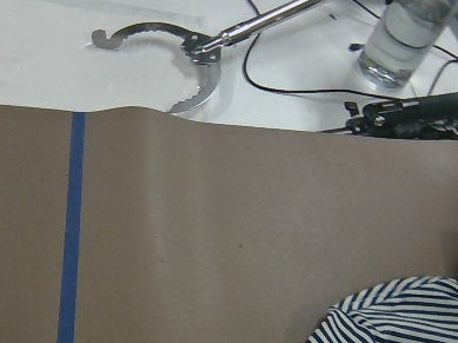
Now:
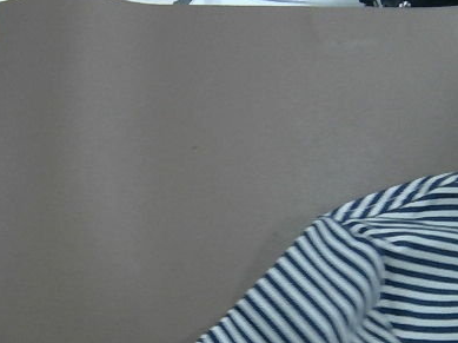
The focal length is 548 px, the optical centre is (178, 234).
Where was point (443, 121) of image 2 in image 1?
[411, 235]
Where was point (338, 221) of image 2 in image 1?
[345, 312]
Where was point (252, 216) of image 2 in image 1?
[285, 301]
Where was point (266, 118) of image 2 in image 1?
[292, 225]
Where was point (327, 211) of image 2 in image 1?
[336, 302]
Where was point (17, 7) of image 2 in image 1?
[101, 118]
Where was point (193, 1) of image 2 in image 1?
[213, 94]
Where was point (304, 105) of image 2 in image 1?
[317, 216]
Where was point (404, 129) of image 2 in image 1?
[385, 239]
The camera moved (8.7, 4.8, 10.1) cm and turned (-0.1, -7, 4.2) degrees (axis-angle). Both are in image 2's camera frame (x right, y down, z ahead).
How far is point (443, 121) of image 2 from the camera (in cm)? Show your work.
Same point in image 1: (411, 235)
Lens distortion: small
With the camera's turn undone = (411, 235) rotated by (0.1, 7, -4.2) degrees = (494, 213)
Shift in y = 213 - 121 = 92 px
Pixels from centre = 213 - 234 = -21 px
Depth = (focal length * move down - pixels from centre * move ahead) / shift = (548 * 4.8 - (-21) * 10.1) / 92 = (2630.4 - (-212.1)) / 92 = 2842.5 / 92 = 30.9 cm
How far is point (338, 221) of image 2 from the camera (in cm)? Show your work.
Same point in image 1: (345, 312)
Lens distortion: small
With the camera's turn undone = (345, 312) rotated by (0.1, 7, -4.2) degrees = (427, 299)
Shift in x = 427 - 338 = 89 px
Pixels from centre = 427 - 178 = 249 px
Depth = (focal length * move right - pixels from centre * move ahead) / shift = (548 * 8.7 - 249 * 10.1) / 89 = (4767.6 - 2514.9) / 89 = 2252.7 / 89 = 25.3 cm
